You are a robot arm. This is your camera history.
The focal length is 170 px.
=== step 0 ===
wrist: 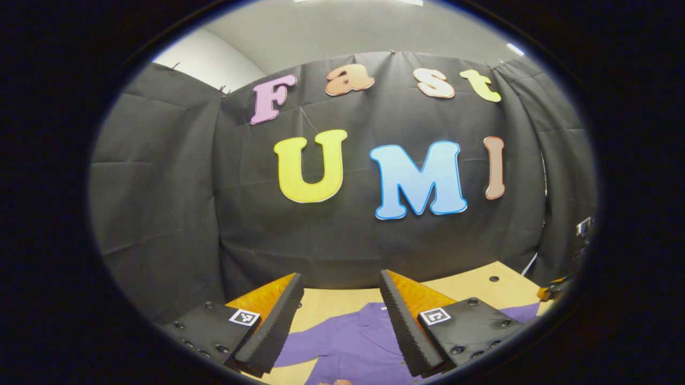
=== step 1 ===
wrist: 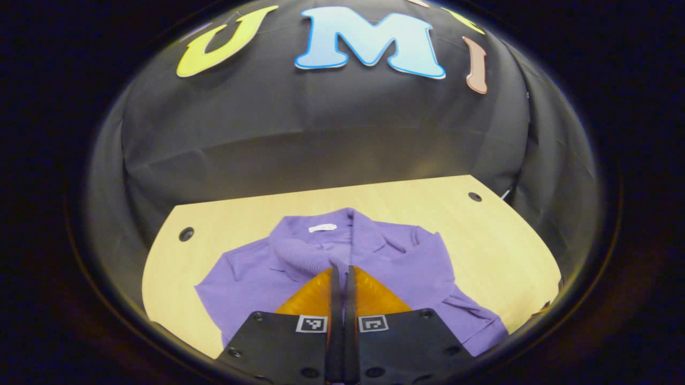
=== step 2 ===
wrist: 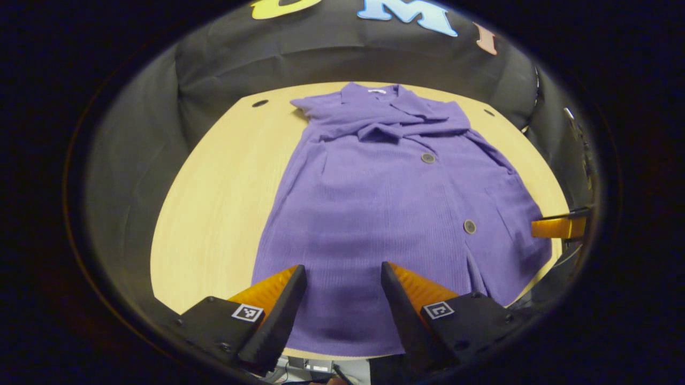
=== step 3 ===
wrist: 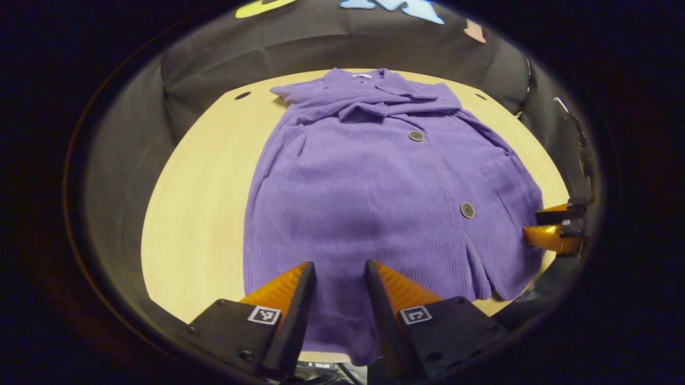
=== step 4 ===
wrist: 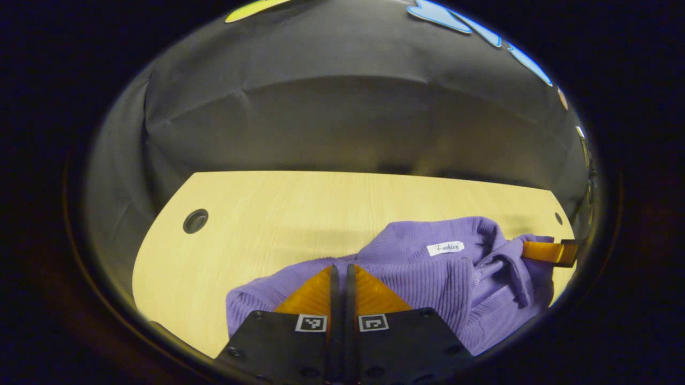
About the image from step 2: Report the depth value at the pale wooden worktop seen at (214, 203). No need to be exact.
0.21 m
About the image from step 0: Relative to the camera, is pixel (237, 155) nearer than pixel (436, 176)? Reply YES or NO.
NO
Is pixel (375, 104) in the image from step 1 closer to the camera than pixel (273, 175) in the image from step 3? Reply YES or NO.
NO
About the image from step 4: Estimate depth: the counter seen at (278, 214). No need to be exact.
0.24 m
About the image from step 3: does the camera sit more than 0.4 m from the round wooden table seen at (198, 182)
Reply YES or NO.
NO
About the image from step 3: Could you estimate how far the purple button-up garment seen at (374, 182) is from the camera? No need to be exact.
0.17 m
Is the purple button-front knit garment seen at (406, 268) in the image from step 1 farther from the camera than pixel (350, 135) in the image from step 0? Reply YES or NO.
NO
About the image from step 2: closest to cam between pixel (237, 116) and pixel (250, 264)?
pixel (250, 264)
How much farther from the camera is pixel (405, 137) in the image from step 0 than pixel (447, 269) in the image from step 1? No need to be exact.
0.45 m
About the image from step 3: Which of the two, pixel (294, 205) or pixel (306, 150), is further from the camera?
pixel (306, 150)
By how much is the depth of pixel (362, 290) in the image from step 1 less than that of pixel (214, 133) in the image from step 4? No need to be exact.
0.18 m
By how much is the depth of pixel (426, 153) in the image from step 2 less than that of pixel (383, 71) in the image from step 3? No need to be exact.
0.12 m
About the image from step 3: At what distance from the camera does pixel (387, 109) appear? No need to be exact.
0.23 m
